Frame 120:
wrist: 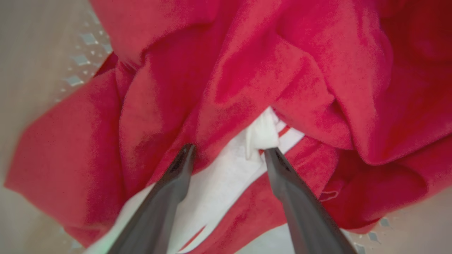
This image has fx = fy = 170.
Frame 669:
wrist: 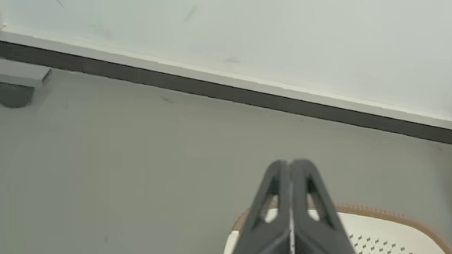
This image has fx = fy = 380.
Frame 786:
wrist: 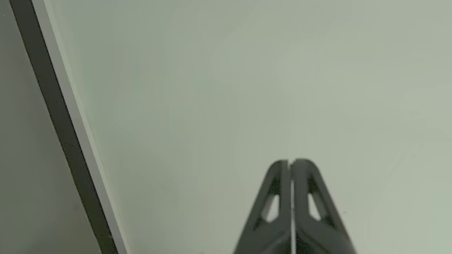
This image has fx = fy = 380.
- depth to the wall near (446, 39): 598 millimeters
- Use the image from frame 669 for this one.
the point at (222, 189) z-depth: 674 millimeters
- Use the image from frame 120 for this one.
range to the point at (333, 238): 54 millimeters
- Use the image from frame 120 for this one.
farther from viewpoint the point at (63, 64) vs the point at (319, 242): the point at (63, 64)
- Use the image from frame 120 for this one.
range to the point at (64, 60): 99 millimeters
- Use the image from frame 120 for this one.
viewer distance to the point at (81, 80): 111 millimeters
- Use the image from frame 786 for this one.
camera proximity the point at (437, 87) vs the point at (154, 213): the point at (437, 87)
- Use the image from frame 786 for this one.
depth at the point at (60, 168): 837 millimeters
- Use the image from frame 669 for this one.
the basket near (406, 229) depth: 478 millimeters
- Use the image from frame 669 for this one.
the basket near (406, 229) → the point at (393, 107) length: 398 millimeters
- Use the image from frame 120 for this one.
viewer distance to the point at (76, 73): 108 millimeters
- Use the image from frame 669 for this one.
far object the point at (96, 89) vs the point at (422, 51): the point at (96, 89)
